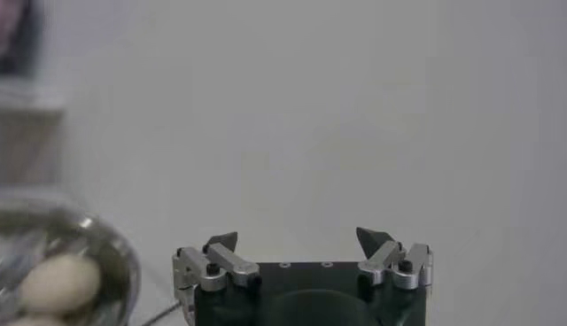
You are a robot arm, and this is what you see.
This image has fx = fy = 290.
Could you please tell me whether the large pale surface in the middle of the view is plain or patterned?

Plain

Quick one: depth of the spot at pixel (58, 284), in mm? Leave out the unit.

328

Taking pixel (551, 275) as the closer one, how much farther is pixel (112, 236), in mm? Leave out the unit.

62

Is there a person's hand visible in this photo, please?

No

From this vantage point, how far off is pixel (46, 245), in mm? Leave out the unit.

397

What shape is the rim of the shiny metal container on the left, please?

Round

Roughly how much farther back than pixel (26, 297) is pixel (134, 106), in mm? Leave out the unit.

358

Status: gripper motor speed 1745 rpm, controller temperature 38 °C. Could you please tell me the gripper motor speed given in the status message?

The gripper motor speed is 1745 rpm.

